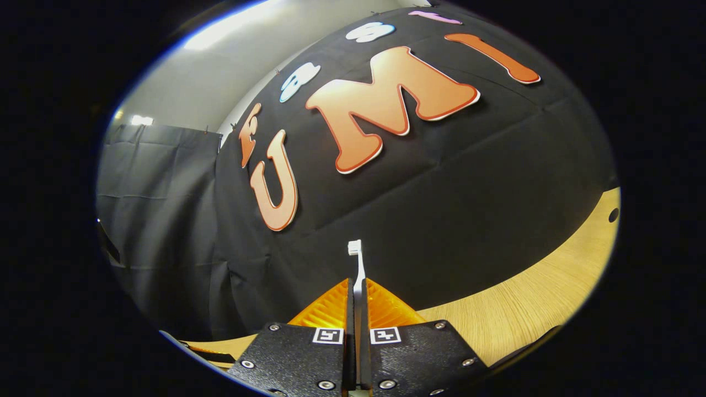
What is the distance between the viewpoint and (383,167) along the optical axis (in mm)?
325

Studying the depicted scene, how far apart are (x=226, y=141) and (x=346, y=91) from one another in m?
0.951

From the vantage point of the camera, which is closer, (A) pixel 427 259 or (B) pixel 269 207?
(A) pixel 427 259

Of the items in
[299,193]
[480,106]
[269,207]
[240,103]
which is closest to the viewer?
[480,106]

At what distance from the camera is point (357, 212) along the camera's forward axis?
1.198 feet

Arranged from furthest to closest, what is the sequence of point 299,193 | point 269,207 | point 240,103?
point 240,103 > point 269,207 > point 299,193

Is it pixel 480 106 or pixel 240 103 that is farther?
pixel 240 103

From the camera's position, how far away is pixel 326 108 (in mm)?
378

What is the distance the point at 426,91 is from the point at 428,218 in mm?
278

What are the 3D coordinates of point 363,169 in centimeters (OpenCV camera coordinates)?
(1.8, -7.8, 34.5)

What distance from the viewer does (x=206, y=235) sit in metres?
0.638

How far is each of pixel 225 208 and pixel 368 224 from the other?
29.78 inches

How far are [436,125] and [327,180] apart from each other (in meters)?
0.266

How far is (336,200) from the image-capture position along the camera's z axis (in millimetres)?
391

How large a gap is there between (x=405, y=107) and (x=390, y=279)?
391 mm

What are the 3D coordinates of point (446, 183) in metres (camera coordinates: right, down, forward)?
(0.155, -0.039, 0.268)

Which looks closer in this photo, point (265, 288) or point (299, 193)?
point (299, 193)

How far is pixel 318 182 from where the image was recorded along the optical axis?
1.362ft

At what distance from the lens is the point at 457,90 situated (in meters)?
0.221

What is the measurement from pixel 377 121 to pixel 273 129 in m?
0.415

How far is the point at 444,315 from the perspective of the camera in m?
0.251

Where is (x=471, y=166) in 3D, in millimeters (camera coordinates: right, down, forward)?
(194, -70, 242)

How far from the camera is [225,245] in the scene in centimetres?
67.2
